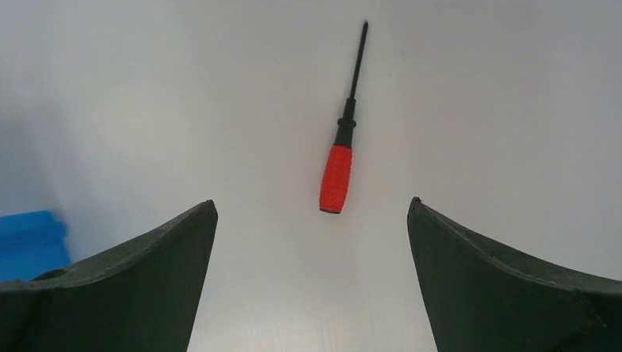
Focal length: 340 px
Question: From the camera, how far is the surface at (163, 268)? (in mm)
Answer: 99

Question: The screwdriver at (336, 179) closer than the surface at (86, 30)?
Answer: Yes.

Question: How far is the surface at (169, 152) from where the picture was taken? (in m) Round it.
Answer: 0.32

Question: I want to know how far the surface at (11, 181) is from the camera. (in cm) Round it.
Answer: 34

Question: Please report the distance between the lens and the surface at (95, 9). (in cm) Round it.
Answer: 32

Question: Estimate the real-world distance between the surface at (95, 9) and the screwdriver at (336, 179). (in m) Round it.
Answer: 0.28

